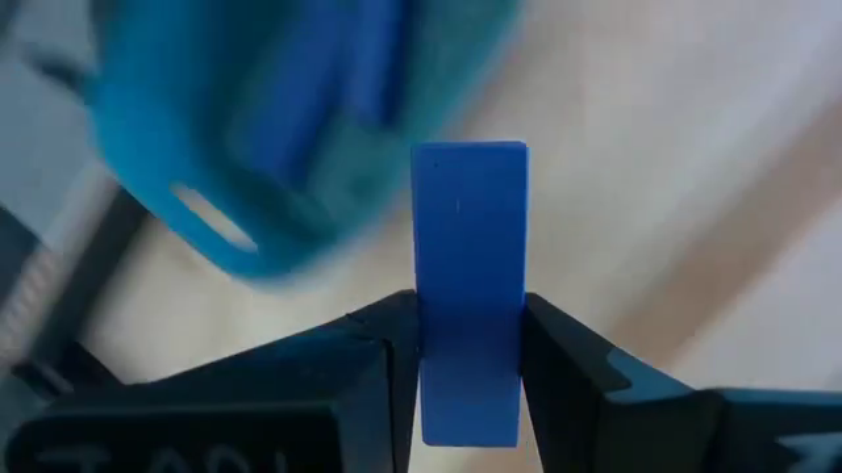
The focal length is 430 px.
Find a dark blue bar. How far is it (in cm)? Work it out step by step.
Location: (470, 225)
Opposite edges: (417, 294), (524, 294)
Apparent span = 524 - 417 = 107 px
Actual span: about 2.4 cm
Depth = focal length * actual span / apparent span = 430 * 2.4 / 107 = 9.6 cm
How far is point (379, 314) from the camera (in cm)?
9.1
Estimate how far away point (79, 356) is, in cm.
23.5
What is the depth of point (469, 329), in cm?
9.7
